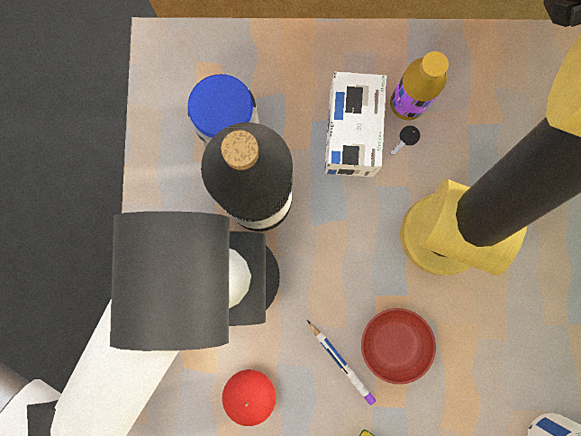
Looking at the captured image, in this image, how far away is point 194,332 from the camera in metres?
0.391

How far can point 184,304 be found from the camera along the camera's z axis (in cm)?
39.0

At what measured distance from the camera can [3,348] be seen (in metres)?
1.593

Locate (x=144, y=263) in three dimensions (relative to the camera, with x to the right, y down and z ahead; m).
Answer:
(-0.104, 0.032, 0.389)

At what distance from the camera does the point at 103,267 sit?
1.618 m

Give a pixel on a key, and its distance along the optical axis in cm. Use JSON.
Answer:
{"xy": [407, 138], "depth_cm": 76.0}

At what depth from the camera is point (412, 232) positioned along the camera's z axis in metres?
0.715

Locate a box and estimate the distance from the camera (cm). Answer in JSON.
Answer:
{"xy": [356, 124], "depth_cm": 69.0}

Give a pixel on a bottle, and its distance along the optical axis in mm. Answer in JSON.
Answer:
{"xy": [420, 86], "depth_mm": 654}

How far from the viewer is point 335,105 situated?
2.272 feet

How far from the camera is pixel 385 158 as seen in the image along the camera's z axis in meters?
0.760

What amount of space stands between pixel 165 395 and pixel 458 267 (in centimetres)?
41.8

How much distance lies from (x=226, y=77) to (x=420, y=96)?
0.235 meters

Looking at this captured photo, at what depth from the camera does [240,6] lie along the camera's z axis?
0.935m

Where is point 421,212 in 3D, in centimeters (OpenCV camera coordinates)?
(17.0, -0.8, 71.8)

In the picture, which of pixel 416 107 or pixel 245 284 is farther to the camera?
pixel 416 107

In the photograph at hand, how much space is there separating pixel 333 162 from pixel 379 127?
7.3 centimetres

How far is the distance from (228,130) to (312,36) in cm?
33.2
